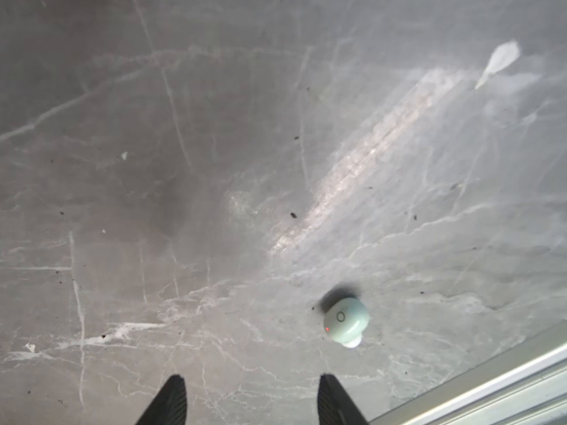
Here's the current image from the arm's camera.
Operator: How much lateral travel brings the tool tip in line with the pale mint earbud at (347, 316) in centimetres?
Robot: right by 4.4 cm
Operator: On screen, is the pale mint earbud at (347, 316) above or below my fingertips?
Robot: above
